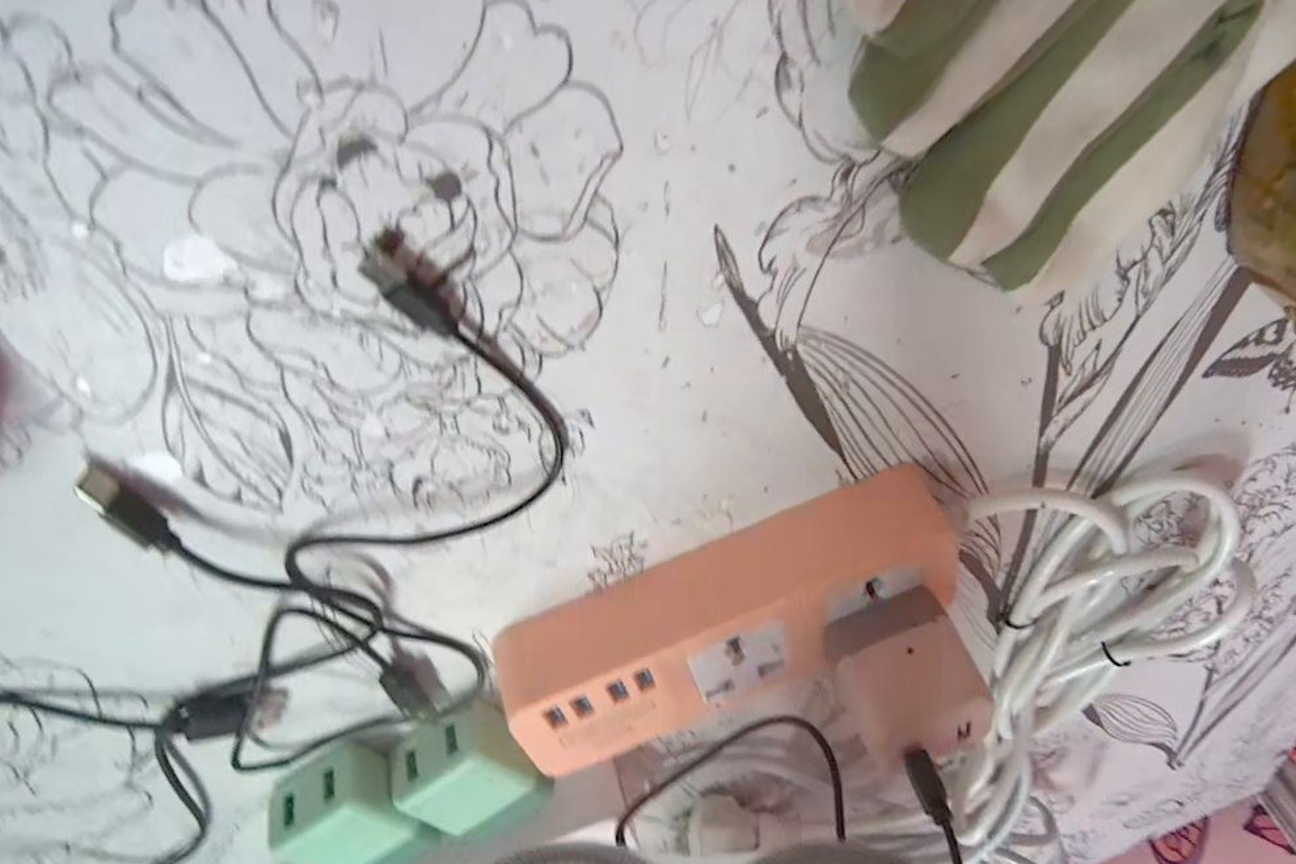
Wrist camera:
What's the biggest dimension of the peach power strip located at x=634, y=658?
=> ~6.0 inches
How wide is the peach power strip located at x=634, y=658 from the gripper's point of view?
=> ~2.1 inches
